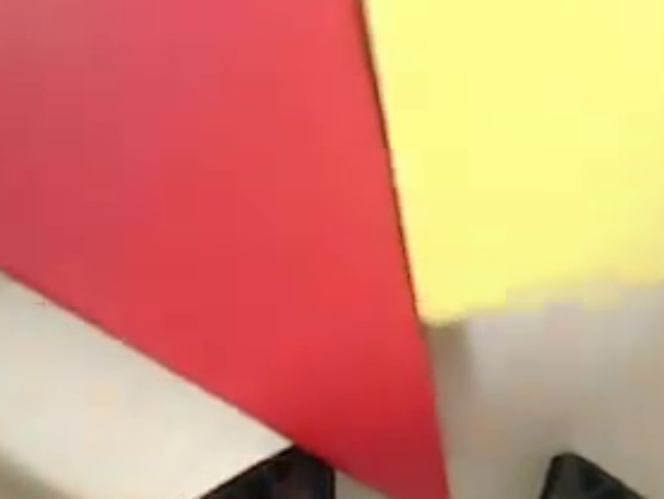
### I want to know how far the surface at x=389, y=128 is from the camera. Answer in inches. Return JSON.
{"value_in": 4.7}

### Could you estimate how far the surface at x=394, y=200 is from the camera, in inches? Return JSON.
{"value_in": 4.9}

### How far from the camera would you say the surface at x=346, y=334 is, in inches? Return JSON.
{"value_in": 5.0}

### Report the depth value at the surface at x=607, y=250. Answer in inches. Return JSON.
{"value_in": 4.8}

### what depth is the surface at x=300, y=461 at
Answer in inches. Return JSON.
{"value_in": 5.1}

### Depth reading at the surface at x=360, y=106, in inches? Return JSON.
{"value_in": 4.7}

